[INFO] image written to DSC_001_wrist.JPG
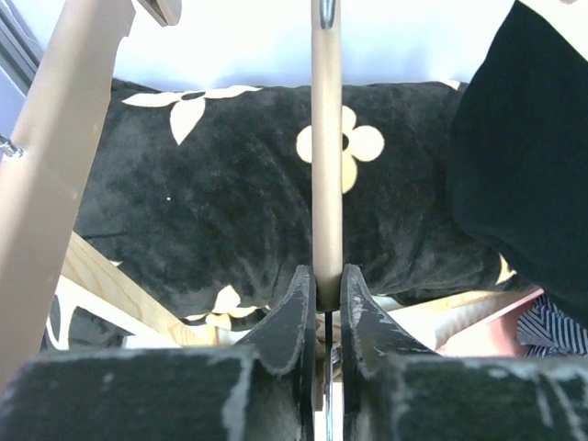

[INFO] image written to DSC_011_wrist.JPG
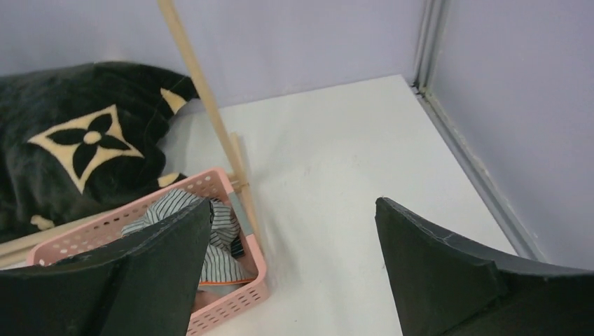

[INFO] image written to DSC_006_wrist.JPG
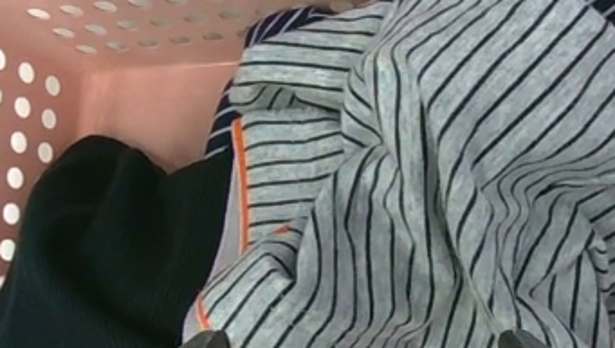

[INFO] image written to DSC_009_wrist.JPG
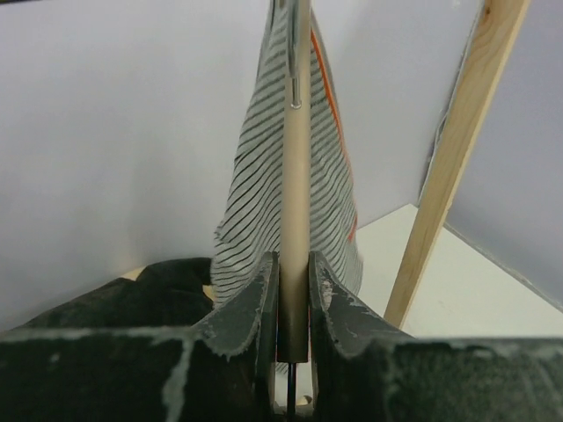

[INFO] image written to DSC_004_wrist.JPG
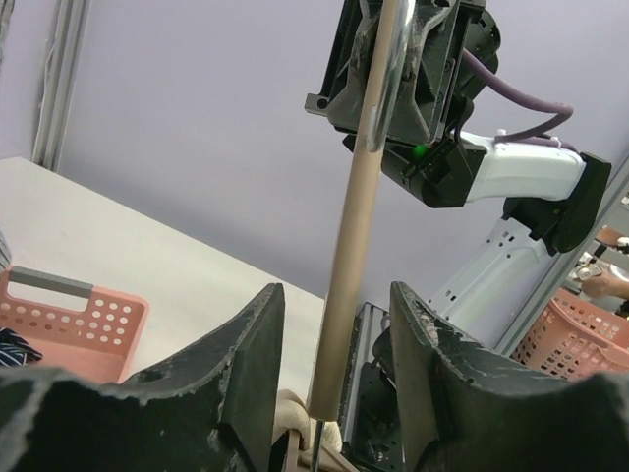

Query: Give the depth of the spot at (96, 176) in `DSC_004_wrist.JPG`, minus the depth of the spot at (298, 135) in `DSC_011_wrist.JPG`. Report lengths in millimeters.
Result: 301 mm
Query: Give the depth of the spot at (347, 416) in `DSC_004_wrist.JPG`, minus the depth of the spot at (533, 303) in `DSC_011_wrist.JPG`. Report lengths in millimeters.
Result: 501 mm
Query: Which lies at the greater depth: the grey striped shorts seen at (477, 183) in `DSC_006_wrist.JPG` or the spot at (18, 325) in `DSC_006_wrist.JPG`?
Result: The spot at (18, 325) in `DSC_006_wrist.JPG`
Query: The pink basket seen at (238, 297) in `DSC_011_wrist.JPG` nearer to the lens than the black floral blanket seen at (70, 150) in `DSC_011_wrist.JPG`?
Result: Yep
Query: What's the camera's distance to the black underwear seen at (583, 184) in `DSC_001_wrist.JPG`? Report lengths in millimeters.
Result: 259 mm
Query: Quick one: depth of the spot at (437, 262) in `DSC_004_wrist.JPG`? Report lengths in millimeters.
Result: 846 mm
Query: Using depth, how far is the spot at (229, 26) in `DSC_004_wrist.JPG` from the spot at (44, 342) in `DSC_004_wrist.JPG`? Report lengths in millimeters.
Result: 593 mm
